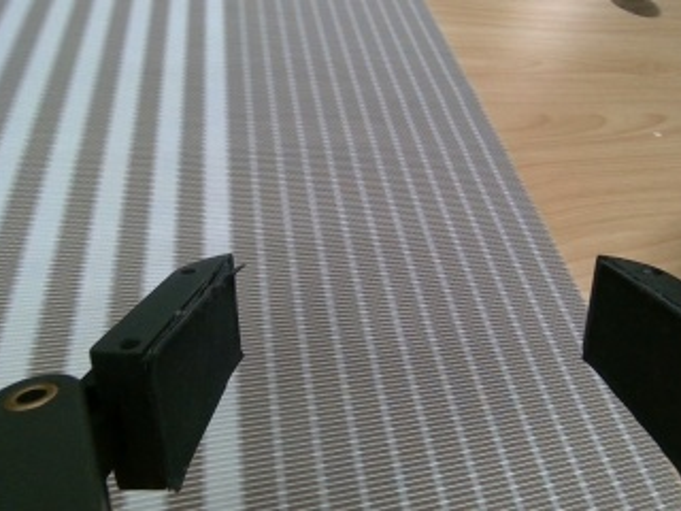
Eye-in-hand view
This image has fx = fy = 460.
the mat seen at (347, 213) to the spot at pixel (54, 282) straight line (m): 0.120
